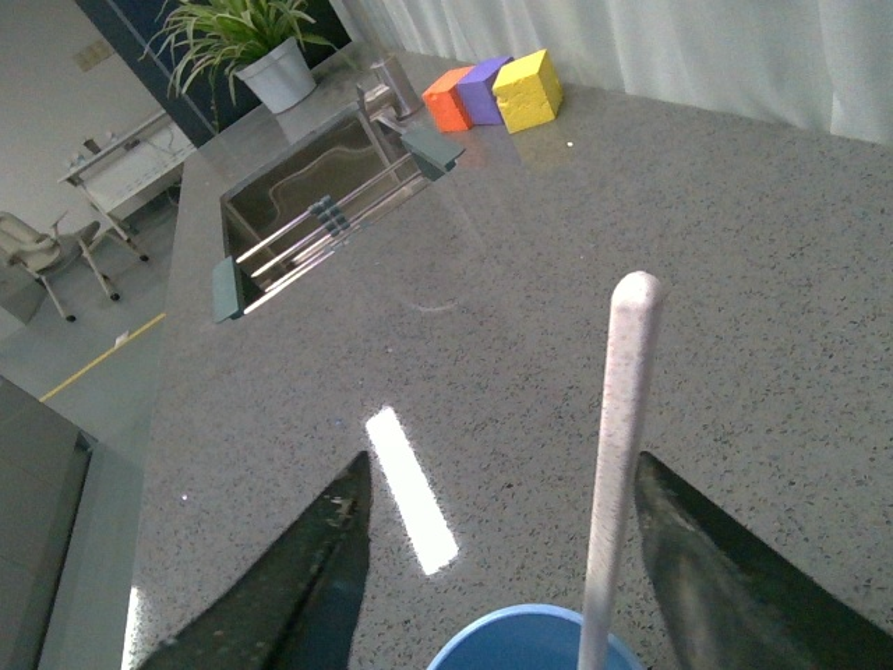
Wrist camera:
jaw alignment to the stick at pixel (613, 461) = 2 centimeters right and 1 centimeter up.
